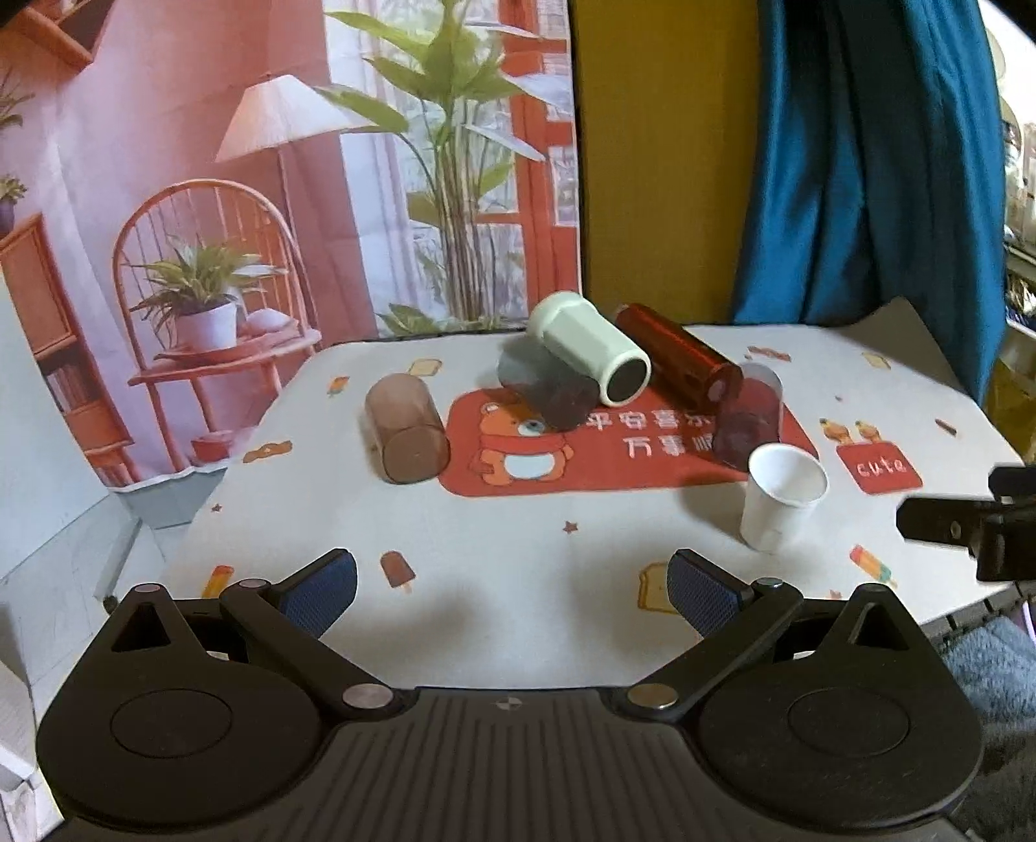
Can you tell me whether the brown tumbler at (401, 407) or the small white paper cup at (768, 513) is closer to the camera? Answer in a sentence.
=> When the brown tumbler at (401, 407) and the small white paper cup at (768, 513) are compared by distance to the camera, the closer is the small white paper cup.
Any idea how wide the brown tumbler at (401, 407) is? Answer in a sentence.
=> In reality, the brown tumbler at (401, 407) is 2.3 in wide.
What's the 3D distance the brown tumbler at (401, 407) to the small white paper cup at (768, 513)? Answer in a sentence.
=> The estimated distance from the small white paper cup at (768, 513) to the brown tumbler at (401, 407) is 12.4 in.
